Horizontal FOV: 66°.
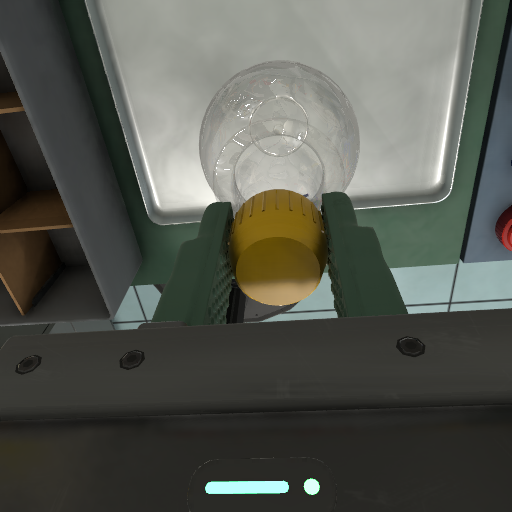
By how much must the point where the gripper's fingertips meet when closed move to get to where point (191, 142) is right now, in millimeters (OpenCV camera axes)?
(-74, -99, 236)

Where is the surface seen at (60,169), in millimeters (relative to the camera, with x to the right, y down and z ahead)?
(-159, -70, 323)

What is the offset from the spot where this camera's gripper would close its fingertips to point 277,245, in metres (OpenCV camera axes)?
(-0.002, 0.012, -0.037)

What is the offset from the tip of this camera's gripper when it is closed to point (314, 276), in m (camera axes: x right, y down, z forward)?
(0.011, 0.022, -0.031)

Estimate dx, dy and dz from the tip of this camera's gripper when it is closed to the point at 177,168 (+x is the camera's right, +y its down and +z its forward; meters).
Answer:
(-0.091, -0.076, 0.252)

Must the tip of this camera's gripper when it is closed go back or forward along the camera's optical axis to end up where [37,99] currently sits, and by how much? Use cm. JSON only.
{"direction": "forward", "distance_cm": 13.6}

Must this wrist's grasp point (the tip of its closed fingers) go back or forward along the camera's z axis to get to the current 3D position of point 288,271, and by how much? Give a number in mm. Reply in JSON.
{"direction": "back", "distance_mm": 31}

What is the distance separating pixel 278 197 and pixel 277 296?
0.035 m

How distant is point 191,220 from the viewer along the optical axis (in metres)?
0.431

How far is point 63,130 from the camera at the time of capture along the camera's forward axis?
0.331 metres

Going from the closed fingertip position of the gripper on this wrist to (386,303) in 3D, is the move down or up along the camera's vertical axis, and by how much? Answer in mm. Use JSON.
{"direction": "down", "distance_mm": 27}

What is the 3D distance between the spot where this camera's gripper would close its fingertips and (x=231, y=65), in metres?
0.253

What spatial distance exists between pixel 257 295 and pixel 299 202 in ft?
0.118

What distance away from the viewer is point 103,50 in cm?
34.6

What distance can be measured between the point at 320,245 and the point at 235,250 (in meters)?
0.028

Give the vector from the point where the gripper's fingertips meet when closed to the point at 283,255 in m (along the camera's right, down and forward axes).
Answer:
(0.000, 0.015, -0.035)

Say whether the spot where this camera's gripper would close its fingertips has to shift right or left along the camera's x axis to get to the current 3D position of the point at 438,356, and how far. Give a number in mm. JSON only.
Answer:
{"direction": "right", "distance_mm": 22}

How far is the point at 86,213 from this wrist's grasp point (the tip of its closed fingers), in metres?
0.255

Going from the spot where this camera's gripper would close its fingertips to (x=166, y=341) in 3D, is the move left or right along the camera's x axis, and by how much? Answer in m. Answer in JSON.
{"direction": "left", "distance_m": 0.026}

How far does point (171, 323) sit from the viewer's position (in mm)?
95
